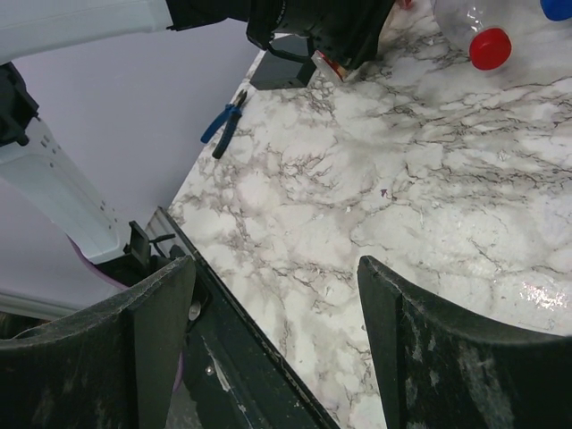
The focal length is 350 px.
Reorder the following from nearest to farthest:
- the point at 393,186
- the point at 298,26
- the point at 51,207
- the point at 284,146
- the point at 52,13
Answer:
1. the point at 52,13
2. the point at 298,26
3. the point at 393,186
4. the point at 51,207
5. the point at 284,146

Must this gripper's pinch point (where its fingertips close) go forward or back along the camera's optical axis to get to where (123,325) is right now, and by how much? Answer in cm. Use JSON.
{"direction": "back", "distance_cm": 6.4}

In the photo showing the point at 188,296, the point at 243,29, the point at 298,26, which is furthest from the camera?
the point at 243,29

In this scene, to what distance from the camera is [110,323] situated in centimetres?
8.0

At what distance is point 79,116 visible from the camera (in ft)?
2.226

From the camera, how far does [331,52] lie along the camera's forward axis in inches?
16.04

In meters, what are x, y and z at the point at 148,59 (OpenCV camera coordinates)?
(-0.286, -0.322, 0.708)

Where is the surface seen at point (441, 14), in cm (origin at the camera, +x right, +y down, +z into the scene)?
(16.1, -21.4, 36.6)

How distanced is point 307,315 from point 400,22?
0.400 m

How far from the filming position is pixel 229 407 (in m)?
0.405

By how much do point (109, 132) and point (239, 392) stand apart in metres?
0.580

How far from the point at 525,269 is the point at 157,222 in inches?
28.02

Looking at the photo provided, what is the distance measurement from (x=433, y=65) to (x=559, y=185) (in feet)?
0.670

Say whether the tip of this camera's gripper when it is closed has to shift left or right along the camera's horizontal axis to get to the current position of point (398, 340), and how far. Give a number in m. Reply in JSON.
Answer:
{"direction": "right", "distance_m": 0.035}

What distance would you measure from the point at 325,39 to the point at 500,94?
0.192 metres

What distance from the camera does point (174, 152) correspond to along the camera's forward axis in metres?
0.797

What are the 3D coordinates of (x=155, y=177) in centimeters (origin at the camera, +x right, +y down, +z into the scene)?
(-30.2, -9.0, 79.4)

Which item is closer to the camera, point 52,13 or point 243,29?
point 52,13

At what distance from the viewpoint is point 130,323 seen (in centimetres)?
8.8

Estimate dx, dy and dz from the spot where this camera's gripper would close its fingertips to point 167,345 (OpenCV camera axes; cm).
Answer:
(-3.4, 2.3, -3.5)

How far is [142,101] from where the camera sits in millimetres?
727

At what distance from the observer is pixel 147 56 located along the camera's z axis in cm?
70.4

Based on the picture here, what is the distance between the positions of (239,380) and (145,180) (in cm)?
53.3

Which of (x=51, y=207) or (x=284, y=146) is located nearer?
(x=51, y=207)

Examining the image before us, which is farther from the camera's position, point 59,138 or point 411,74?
point 59,138

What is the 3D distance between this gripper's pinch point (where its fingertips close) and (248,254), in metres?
0.359

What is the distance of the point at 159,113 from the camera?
75.2cm
